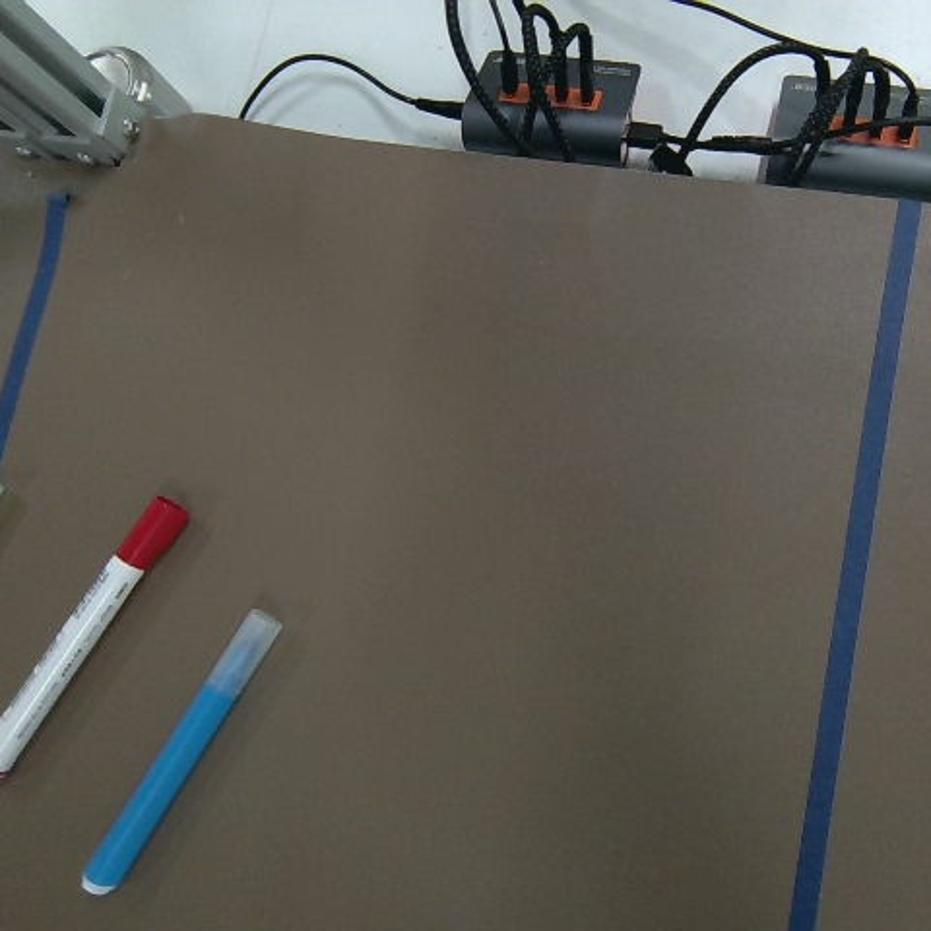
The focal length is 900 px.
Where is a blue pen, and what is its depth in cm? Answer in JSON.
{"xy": [191, 738], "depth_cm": 38.1}
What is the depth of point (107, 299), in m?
0.434
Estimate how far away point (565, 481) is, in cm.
39.2
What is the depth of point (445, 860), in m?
0.369
